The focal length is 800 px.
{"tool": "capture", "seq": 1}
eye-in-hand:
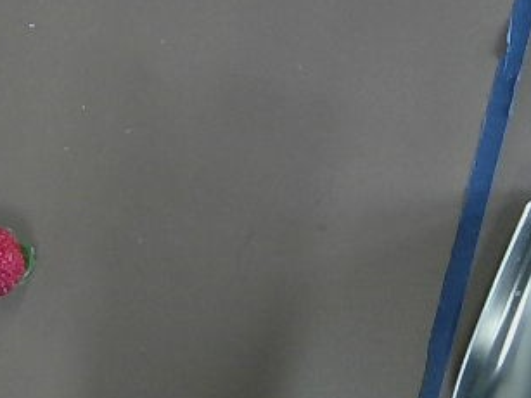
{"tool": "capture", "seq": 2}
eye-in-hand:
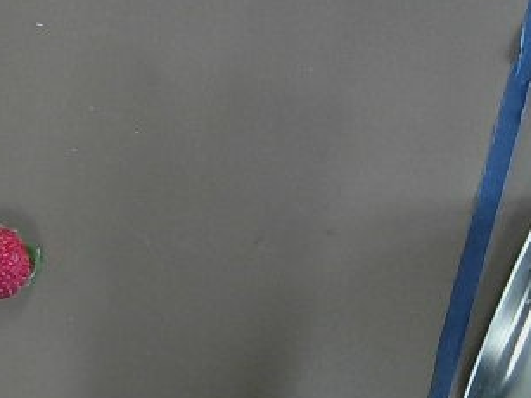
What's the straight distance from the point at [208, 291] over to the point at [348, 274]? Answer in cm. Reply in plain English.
A straight line from the point at [208, 291] to the point at [348, 274] would be 6.3 centimeters long.
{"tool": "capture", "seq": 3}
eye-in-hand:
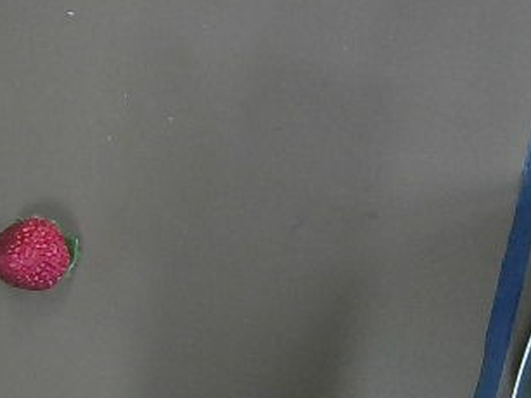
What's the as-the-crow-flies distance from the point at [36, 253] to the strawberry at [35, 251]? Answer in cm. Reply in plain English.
The real-world distance between the point at [36, 253] and the strawberry at [35, 251] is approximately 0.1 centimeters.
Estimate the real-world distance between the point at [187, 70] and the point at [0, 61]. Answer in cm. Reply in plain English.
The distance from the point at [187, 70] to the point at [0, 61] is 8.8 centimeters.
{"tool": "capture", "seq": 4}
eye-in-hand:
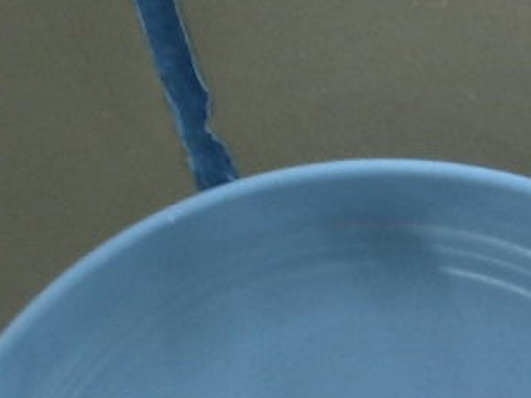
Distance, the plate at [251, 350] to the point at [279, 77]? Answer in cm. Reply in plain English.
A straight line from the plate at [251, 350] to the point at [279, 77] would be 6.1 centimeters long.
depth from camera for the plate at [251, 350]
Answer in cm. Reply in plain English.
From the viewpoint of this photo, the plate at [251, 350] is 17.3 centimeters away.
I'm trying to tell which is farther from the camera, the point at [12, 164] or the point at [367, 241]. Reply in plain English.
Of the two, the point at [12, 164] and the point at [367, 241], the farther is the point at [12, 164].
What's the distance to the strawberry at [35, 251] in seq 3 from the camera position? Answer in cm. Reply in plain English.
The distance between the lens and the strawberry at [35, 251] in seq 3 is 34.2 centimeters.
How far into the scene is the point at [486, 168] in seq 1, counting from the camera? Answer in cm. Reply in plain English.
The z-distance from the camera to the point at [486, 168] in seq 1 is 34.8 centimeters.
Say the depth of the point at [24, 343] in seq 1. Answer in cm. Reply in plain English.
From where the picture was taken, the point at [24, 343] in seq 1 is about 37.1 centimeters away.
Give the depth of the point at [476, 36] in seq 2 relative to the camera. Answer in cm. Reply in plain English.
The distance between the lens and the point at [476, 36] in seq 2 is 34.4 centimeters.
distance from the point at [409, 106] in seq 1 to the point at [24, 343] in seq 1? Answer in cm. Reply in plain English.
The straight-line distance between the point at [409, 106] in seq 1 and the point at [24, 343] in seq 1 is 20.4 centimeters.
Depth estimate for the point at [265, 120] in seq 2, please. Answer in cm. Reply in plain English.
The point at [265, 120] in seq 2 appears at a camera distance of 35.5 centimeters.
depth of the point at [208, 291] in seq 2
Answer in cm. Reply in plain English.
The point at [208, 291] in seq 2 is at a depth of 35.9 centimeters.
